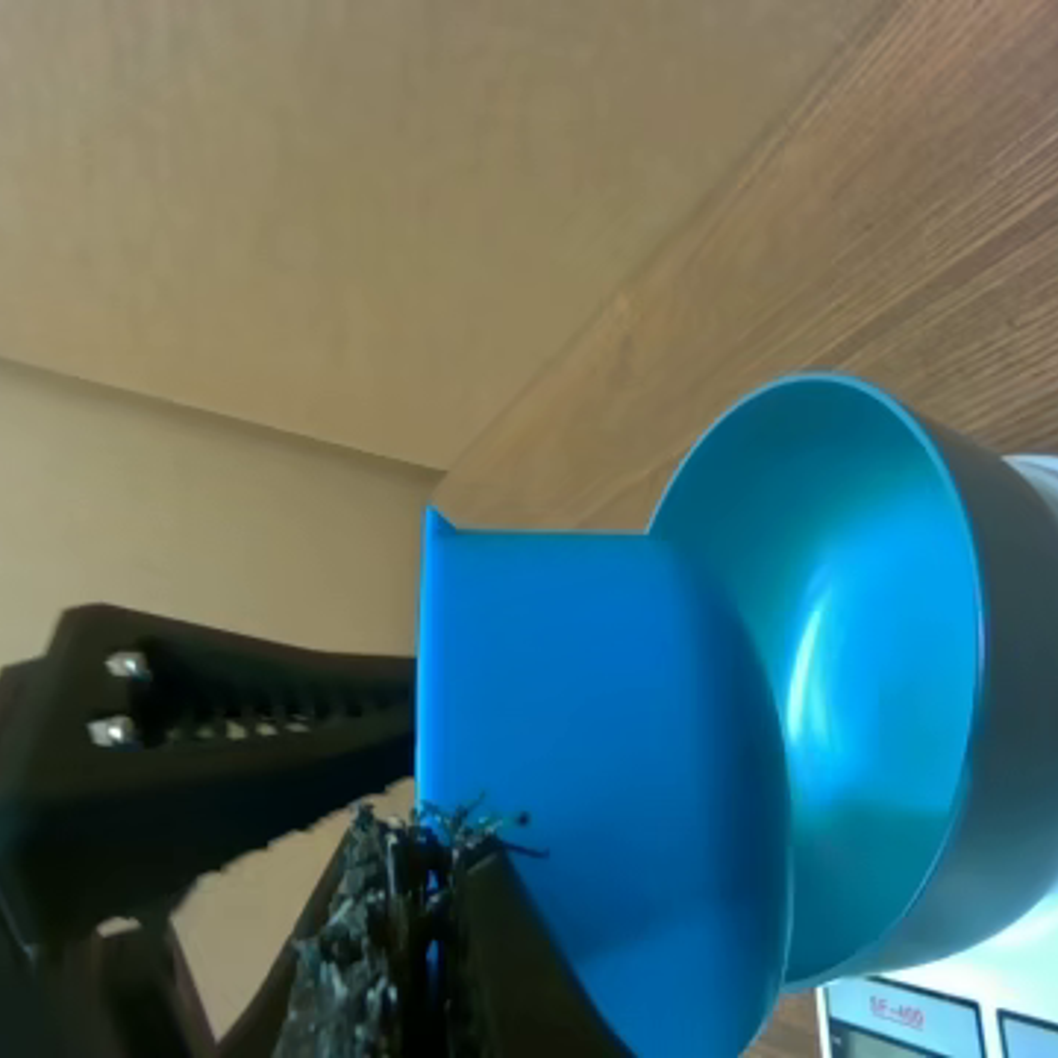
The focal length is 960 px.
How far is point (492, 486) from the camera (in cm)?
87.2
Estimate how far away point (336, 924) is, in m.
0.07
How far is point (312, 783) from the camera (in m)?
0.14
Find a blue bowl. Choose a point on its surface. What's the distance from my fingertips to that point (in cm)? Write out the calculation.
Where the fingertips would meet: at (445, 873), depth ≈ 9.5 cm
Blue bowl: at (883, 548), depth ≈ 30.5 cm
Ahead = object depth − fingertip depth = 30.5 − 9.5 = 21.0 cm
Right of the fingertips ≈ 14.0 cm
Down from the fingertips ≈ -2.7 cm
Total distance = √(ahead² + right² + down²) = √(21.0² + 14.0² + (-2.7)²) = 25.4 cm
